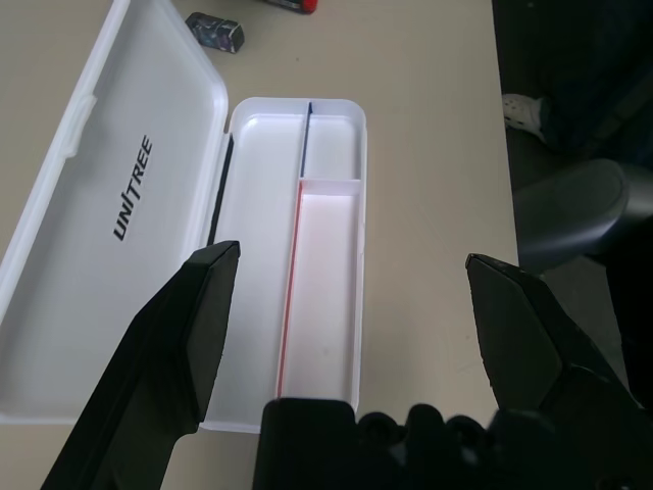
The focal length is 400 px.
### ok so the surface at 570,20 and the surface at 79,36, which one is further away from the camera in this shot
It's the surface at 570,20.

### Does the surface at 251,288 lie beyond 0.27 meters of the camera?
no

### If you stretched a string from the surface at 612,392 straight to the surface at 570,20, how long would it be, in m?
1.382 meters

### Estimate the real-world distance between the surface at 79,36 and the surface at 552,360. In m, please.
Straight line: 0.387 meters.

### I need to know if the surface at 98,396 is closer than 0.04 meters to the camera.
no

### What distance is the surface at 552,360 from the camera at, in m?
Roughly 0.078 meters from the viewpoint.

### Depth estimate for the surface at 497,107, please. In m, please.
Its depth is about 0.266 meters.

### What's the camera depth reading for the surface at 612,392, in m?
About 0.069 meters from the camera.

